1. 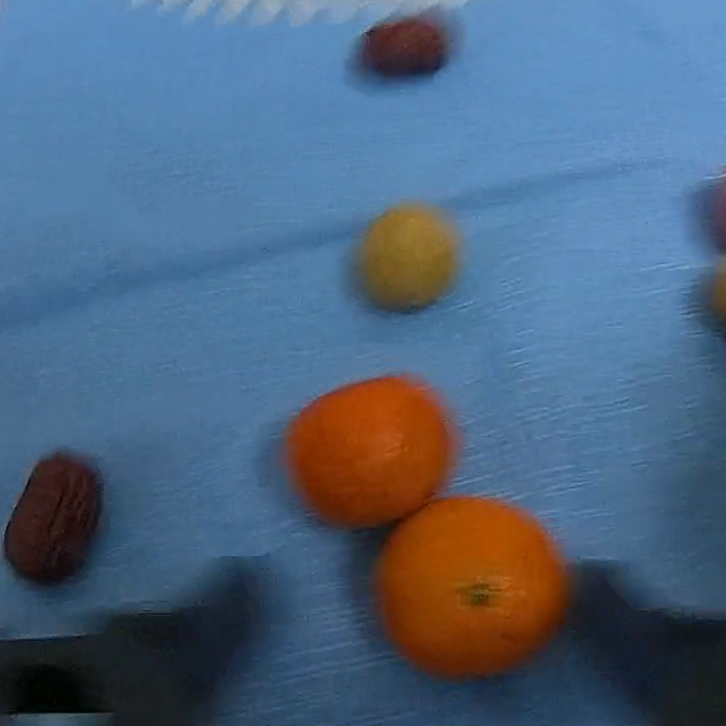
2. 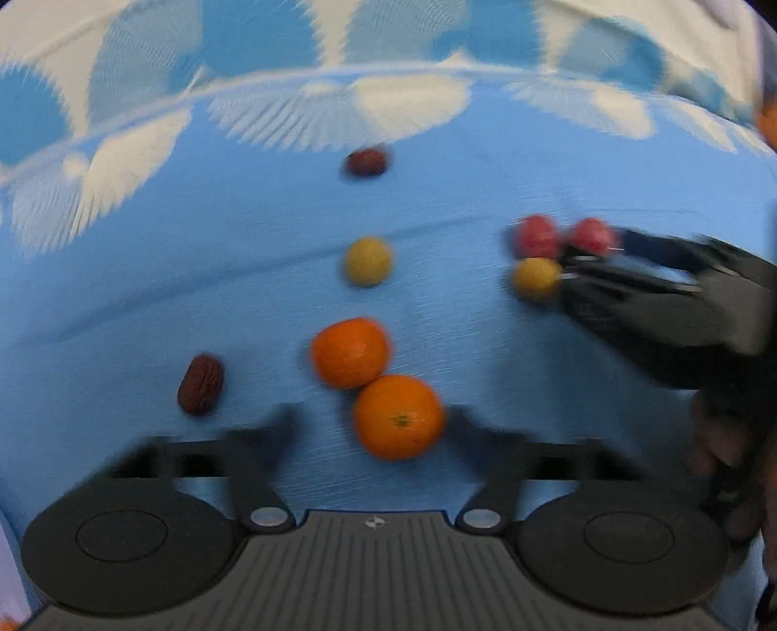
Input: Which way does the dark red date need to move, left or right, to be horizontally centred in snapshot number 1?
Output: right
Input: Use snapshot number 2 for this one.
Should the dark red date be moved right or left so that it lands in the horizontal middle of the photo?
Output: right
